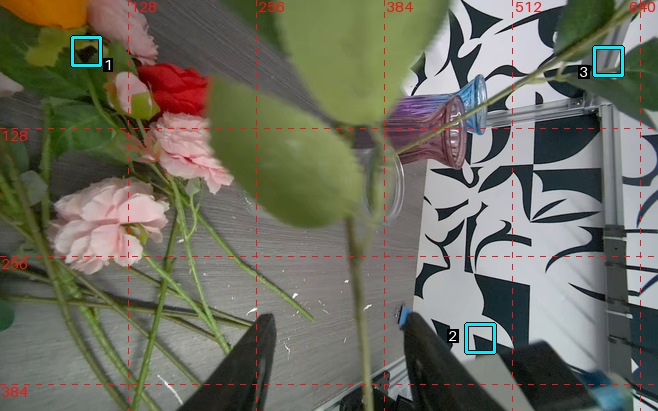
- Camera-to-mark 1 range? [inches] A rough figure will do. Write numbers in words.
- seven inches
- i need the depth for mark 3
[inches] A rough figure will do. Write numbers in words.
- nineteen inches
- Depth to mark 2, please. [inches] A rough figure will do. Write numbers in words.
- twenty-seven inches
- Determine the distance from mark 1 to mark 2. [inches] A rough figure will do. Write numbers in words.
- thirty-seven inches
